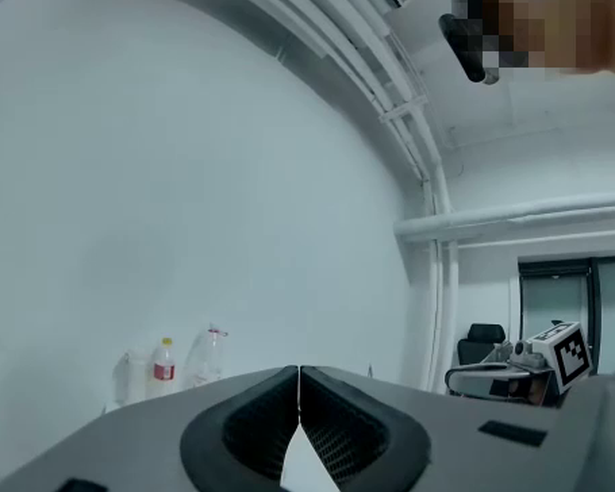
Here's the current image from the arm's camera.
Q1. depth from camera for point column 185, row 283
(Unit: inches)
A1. Roughly 24.2 in

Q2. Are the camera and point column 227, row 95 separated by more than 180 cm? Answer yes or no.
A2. No

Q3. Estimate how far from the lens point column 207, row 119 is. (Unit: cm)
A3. Roughly 74.0 cm

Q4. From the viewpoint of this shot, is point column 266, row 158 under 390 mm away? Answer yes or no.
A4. No

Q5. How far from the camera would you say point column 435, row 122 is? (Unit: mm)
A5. Roughly 1739 mm

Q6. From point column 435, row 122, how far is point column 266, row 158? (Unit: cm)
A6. Roughly 187.8 cm

